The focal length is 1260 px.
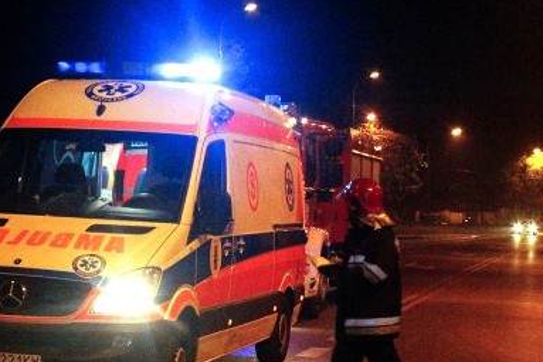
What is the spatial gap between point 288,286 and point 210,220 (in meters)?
3.44

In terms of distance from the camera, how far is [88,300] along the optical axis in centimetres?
929

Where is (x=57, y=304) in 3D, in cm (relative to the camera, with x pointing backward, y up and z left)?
(-932, -92, 160)

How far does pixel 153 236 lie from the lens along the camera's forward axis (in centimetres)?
981

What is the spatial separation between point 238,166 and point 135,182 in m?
1.20

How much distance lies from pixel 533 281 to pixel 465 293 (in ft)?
19.9

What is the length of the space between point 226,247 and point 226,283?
0.32 m

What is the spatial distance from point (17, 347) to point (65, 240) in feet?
2.95

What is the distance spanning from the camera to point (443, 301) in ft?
82.9

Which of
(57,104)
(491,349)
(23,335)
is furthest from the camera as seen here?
(491,349)

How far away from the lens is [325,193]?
20190 mm

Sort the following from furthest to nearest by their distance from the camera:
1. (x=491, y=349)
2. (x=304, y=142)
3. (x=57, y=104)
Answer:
(x=304, y=142) → (x=491, y=349) → (x=57, y=104)

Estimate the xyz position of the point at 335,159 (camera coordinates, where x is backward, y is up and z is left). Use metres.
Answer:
(-23.19, 0.39, -1.17)

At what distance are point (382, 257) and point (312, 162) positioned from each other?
13.1 meters

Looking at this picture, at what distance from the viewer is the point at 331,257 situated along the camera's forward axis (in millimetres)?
10033

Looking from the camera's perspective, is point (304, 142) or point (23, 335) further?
point (304, 142)

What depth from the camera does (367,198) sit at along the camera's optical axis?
9.63 m

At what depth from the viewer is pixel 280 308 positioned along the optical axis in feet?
44.1

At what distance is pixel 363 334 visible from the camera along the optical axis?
30.7 feet

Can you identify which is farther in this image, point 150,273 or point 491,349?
point 491,349

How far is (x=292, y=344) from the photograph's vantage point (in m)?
16.4

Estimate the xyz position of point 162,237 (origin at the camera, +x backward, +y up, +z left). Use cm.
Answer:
(-983, -44, 86)
